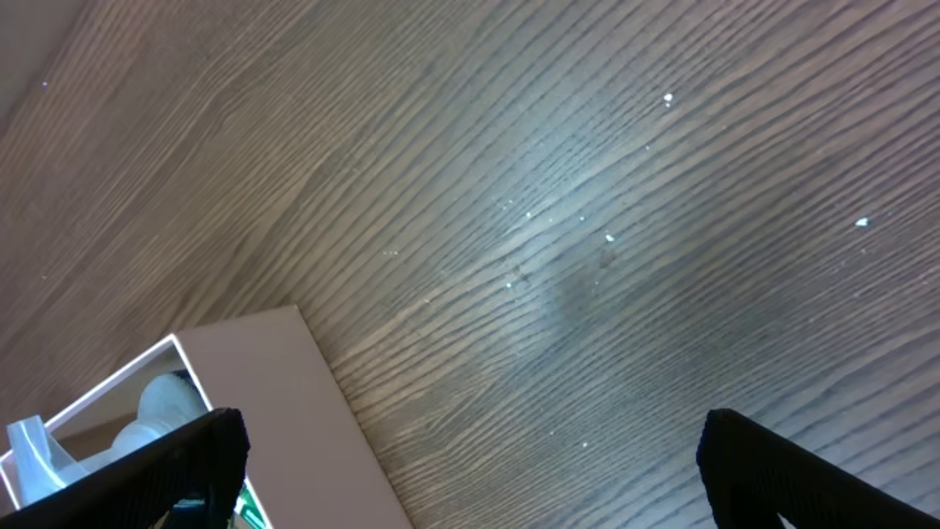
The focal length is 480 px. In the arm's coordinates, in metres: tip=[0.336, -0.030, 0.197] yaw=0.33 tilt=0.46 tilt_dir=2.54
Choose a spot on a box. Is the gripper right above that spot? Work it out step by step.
Box: pixel (250, 357)
Where the gripper would land: (563, 297)
Gap right in the picture ~ -0.184 m
Gap up in the picture ~ -0.037 m
Picture right, in the arm's axes = (cos(yaw), sin(yaw)) = (cos(0.33), sin(0.33)) = (0.946, 0.324)
Picture up, in the arm's axes = (-sin(yaw), cos(yaw)) = (-0.324, 0.946)
Move = gap right * picture right + gap up * picture up = -0.184 * (0.946, 0.324) + (-0.037) * (-0.324, 0.946) = (-0.162, -0.095) m
New position = tip + move = (0.336, -0.030) + (-0.162, -0.095) = (0.174, -0.125) m
Length of the move = sqrt((-0.162)**2 + (-0.095)**2) = 0.188 m
Lined up (within 0.02 m)? 0.188 >= 0.02, so no
